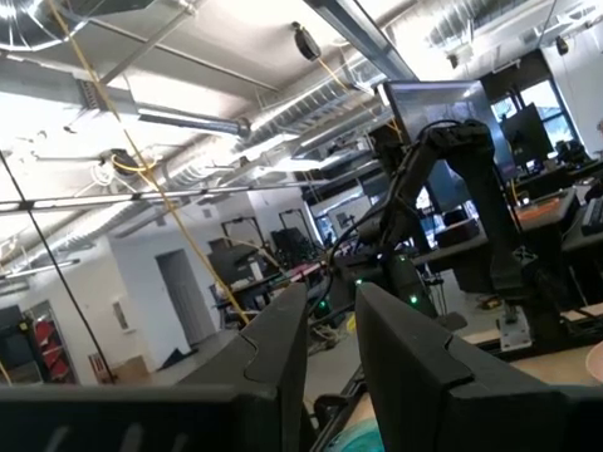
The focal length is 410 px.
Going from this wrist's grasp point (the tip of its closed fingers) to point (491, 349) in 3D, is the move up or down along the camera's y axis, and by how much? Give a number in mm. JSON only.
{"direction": "down", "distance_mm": 213}

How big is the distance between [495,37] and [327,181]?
269.2cm

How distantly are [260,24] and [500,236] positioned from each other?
3.52 m

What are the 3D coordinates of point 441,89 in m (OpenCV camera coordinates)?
(0.491, -0.479, 1.428)

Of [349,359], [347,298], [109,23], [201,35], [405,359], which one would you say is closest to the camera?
[405,359]

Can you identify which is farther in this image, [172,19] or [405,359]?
[172,19]

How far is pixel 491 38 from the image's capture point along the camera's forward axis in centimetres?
455.2

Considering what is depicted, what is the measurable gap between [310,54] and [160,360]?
184.30 inches

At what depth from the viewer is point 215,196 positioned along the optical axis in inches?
233.20

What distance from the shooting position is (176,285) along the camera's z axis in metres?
6.31

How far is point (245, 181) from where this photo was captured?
5916 millimetres

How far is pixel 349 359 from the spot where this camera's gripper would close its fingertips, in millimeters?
4084

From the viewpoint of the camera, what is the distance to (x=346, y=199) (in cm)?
578.3

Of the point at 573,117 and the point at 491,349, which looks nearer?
the point at 491,349

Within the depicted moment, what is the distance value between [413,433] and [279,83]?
5.04 meters

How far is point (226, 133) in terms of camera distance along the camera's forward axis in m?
4.69

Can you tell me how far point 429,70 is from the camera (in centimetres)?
477.7

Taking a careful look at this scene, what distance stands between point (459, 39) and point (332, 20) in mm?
1992

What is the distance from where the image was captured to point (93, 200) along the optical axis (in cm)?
481.7

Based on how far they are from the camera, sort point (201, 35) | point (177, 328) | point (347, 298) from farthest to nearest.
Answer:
point (177, 328)
point (201, 35)
point (347, 298)

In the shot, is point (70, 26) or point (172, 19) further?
point (172, 19)

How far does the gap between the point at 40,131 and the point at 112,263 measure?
3155 mm

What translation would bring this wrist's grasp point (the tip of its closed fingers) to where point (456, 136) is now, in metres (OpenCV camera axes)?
(0.246, -0.169, 0.564)

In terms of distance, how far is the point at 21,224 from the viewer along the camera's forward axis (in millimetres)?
5103

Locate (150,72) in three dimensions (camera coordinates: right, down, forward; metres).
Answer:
(-1.377, -1.398, 3.696)

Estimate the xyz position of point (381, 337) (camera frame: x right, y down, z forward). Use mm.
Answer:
(17, 23, 85)

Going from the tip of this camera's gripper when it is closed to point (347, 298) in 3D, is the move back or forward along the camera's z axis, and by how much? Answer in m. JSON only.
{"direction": "forward", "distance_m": 0.430}
